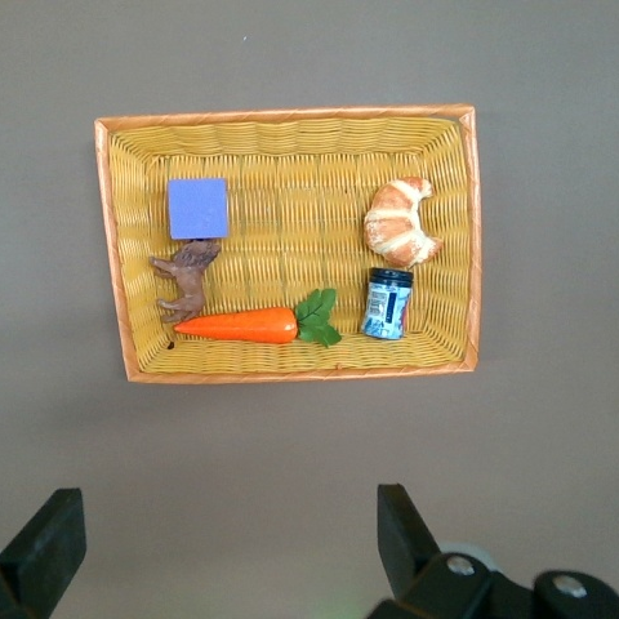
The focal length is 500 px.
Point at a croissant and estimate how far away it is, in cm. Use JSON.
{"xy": [393, 232], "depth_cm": 55.2}
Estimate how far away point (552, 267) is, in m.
0.60
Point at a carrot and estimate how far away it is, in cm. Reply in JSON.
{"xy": [272, 325], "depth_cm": 58.0}
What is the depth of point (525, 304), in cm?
60.3
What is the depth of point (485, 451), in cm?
63.5
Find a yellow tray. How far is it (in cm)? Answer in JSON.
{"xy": [304, 170], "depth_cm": 57.5}
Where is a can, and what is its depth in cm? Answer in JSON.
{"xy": [390, 286], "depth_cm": 56.3}
